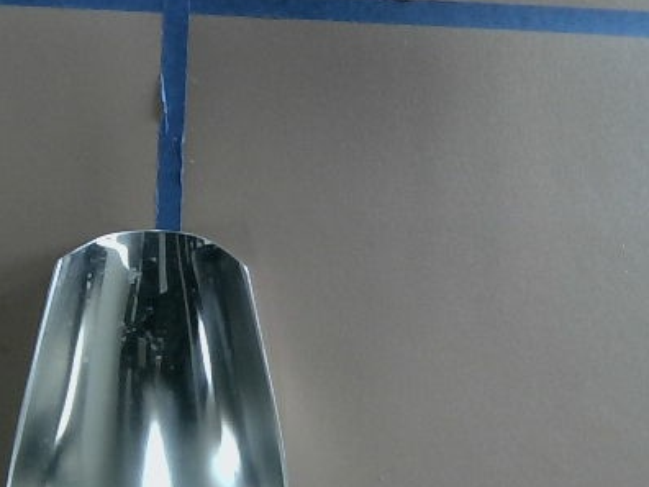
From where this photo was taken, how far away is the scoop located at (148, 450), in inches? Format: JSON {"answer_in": 10.5}
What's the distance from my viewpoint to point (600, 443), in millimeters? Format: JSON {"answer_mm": 319}
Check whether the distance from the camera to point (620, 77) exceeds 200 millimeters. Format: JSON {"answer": true}
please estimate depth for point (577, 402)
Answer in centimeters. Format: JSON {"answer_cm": 31.8}
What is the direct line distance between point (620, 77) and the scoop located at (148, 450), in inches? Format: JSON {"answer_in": 9.3}
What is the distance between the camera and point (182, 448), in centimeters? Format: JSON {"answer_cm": 27.1}
